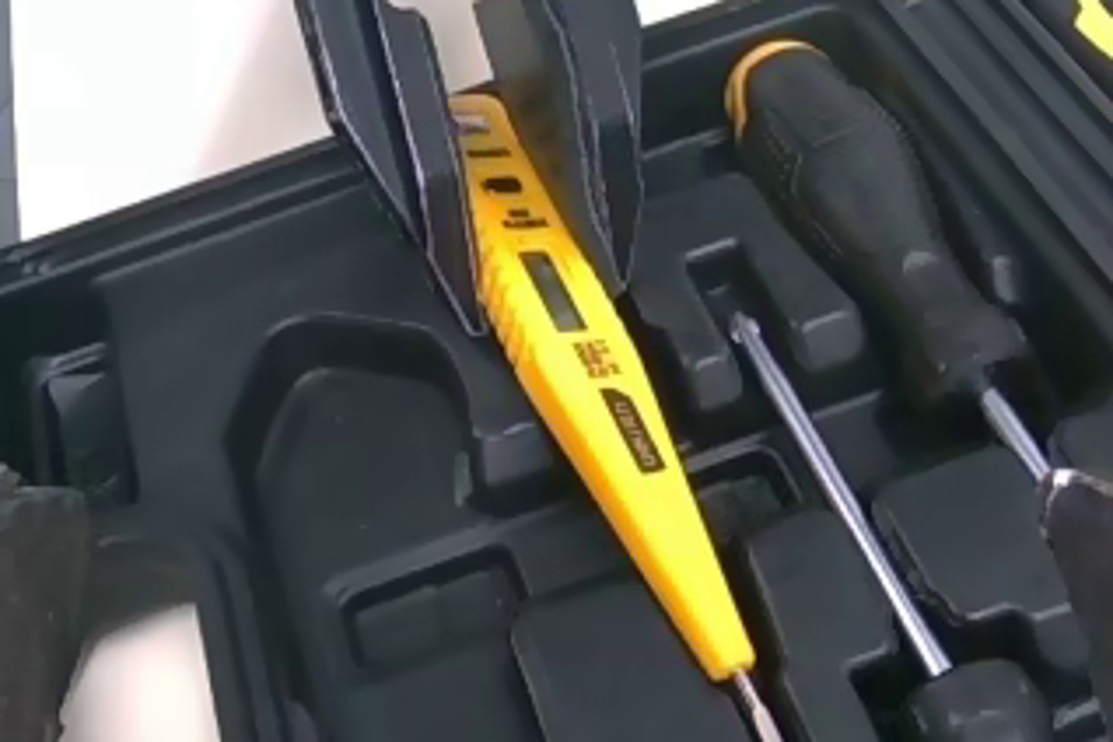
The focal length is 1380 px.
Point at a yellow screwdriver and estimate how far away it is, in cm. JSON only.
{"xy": [582, 372], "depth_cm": 21.3}
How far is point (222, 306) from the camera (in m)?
0.247
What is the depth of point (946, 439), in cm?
21.0
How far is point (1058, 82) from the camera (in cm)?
23.1
